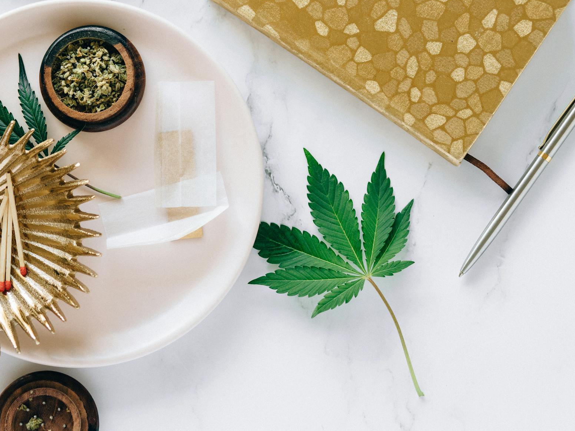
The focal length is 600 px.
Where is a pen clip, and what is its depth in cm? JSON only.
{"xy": [569, 107], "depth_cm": 32.5}
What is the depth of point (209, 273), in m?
0.318
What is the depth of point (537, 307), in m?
0.344
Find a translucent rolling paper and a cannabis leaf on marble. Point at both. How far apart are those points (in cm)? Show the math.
Translucent rolling paper: at (153, 219), depth ~ 31.3 cm
Cannabis leaf on marble: at (343, 245), depth ~ 32.4 cm
Difference in the image plane ~ 10.2 cm
Depth difference = 32.4 - 31.3 = 1.1 cm
Straight-line distance = sqrt(difference in the image plane**2 + depth difference**2) = sqrt(10.2**2 + 1.1**2) = 10.3 cm
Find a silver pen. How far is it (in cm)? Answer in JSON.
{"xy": [539, 161], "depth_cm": 32.3}
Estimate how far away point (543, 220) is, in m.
0.340
